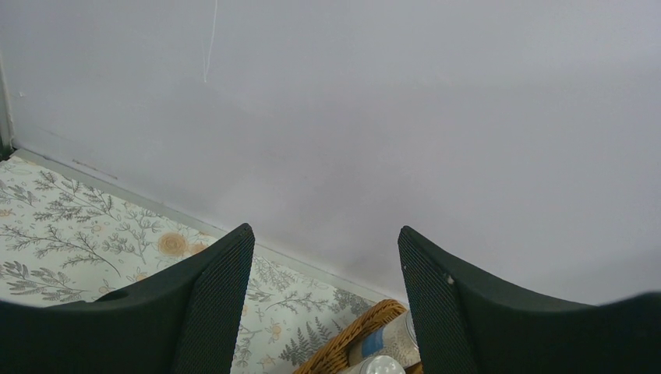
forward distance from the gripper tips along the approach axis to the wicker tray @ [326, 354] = 3.2 cm.
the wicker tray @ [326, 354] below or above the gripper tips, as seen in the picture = Below.
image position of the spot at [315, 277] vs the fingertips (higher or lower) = Lower.
